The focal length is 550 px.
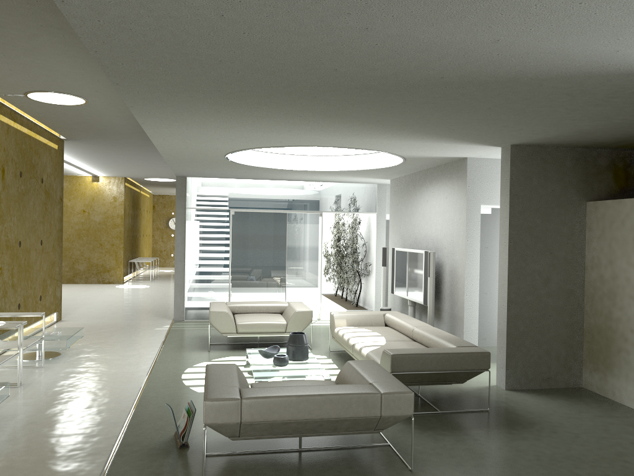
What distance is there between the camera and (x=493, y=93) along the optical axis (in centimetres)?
387

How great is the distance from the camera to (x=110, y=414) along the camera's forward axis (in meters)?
5.02

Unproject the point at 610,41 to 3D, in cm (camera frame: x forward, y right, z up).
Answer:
(282, 151, 101)

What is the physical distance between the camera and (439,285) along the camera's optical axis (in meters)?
7.86

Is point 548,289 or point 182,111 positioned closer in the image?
point 182,111

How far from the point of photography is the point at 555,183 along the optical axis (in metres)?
6.14

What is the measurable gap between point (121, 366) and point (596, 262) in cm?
569

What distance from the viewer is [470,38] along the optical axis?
9.20 feet

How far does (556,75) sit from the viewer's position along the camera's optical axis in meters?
3.43

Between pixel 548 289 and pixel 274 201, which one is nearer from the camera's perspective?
pixel 548 289

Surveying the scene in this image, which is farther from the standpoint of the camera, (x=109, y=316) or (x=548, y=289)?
(x=109, y=316)

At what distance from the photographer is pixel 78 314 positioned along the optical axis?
35.4ft

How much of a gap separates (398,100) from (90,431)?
12.1 feet

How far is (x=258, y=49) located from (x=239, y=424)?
2.40 metres

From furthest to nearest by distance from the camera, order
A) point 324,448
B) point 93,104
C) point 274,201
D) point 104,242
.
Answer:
point 104,242 → point 274,201 → point 93,104 → point 324,448

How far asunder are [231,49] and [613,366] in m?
5.08

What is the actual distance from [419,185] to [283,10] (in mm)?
6444

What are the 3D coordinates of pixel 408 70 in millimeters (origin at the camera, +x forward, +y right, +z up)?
(3384, 567, 1028)

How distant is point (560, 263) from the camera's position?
6.16 metres

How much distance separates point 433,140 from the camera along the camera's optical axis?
585 cm

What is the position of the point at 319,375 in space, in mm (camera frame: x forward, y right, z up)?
(5740, 23, -1440)

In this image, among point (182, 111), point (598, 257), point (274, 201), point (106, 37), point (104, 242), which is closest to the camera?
point (106, 37)

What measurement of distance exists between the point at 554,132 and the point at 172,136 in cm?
390
